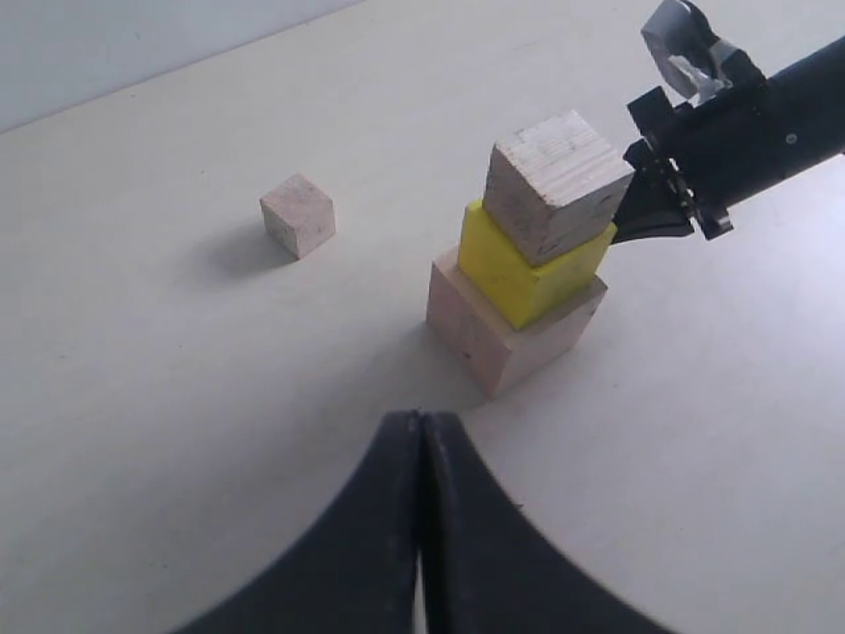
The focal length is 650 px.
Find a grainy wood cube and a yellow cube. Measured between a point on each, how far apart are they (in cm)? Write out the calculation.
Grainy wood cube: pixel (297, 210), depth ≈ 47.6 cm
Yellow cube: pixel (523, 291), depth ≈ 35.9 cm
Offset in the image plane ≈ 15.8 cm
Depth offset = 47.6 − 35.9 = 11.7 cm
Straight-line distance = √(offset in the image plane² + depth offset²) = √(15.8² + 11.7²) = 19.7 cm
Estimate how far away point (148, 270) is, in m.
0.489
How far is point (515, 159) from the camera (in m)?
0.313
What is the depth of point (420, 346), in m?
0.469
